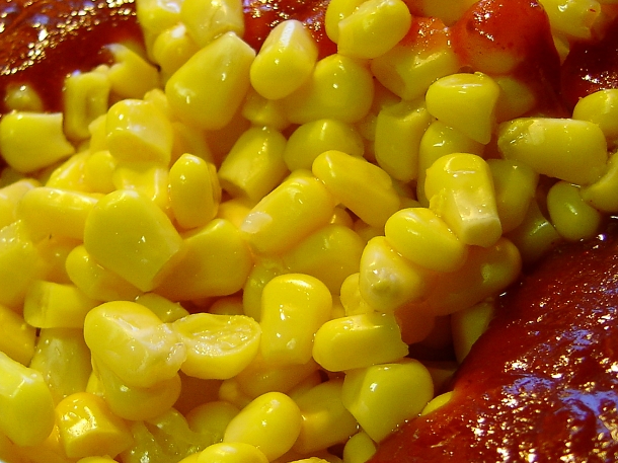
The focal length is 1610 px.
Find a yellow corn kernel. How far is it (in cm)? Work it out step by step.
Location: (555, 147)
Edge pixels: (498, 134), (606, 159)
Apparent size = sqrt((606 - 498)^2 + (159 - 134)^2) = 111 px
Actual size: about 1.0 cm
Distance from the camera = focal length * actual size / apparent size = 1610 * 1.0 / 111 = 14.5 cm
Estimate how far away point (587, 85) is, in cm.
15.7
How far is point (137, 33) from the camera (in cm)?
18.2
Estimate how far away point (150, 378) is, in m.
0.152
